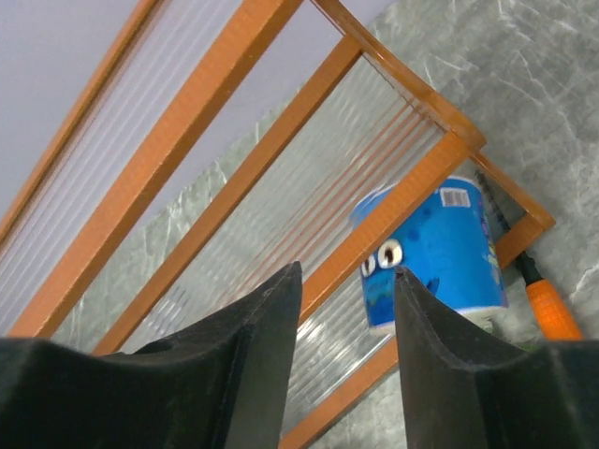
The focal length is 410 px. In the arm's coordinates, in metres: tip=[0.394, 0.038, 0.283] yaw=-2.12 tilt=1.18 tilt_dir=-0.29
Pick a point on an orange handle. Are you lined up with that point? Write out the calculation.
Orange handle: at (559, 326)
Going straight down, the gripper lands at: (473, 295)
Offset right in the picture ≈ 0.040 m
Offset up in the picture ≈ -0.021 m
Picture right, in the arm's axes = (cos(yaw), sin(yaw)) = (cos(-2.12), sin(-2.12)) = (-0.522, -0.853)
Picture up, in the arm's axes = (-sin(yaw), cos(yaw)) = (0.853, -0.522)
Move = offset right · picture right + offset up · picture up = 0.040 · (-0.522, -0.853) + (-0.021) · (0.853, -0.522) = (-0.039, -0.023) m
Goal = tip + move = (0.394, 0.038) + (-0.039, -0.023) = (0.355, 0.015) m
Length of the move = √((-0.039)² + (-0.023)²) = 0.045 m
Lined up (within 0.02 m)? 0.045 ≥ 0.02, so no
